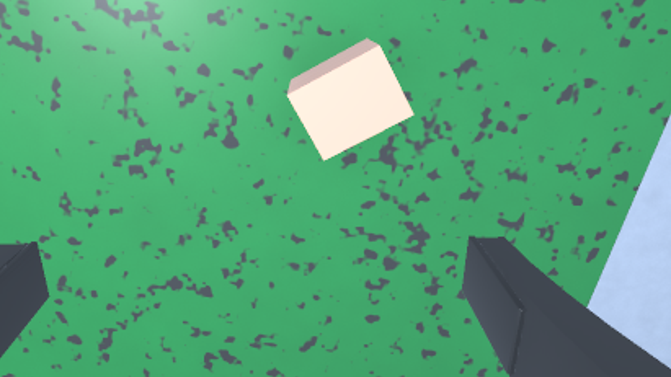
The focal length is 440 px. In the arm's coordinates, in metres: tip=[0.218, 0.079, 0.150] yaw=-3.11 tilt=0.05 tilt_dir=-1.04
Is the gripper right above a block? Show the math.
Block: at (348, 98)
Spot straight below the gripper: (284, 129)
Error right in the image ≈ 0.027 m
Error up in the image ≈ 0.023 m
Image right, in the arm's axes = (cos(yaw), sin(yaw)) = (cos(-3.11), sin(-3.11)) = (-1.000, -0.032)
Image up, in the arm's axes = (-sin(yaw), cos(yaw)) = (0.032, -1.000)
Move = error right × image right + error up × image up = 0.027 × (-1.000, -0.032) + 0.023 × (0.032, -1.000) = (-0.026, -0.024) m
Target = tip + move = (0.218, 0.079) + (-0.026, -0.024) = (0.192, 0.055) m
Distance to move = √((-0.026)² + (-0.024)²) = 0.035 m
Lined up (within 0.02 m)? 0.035 ≥ 0.02, so no
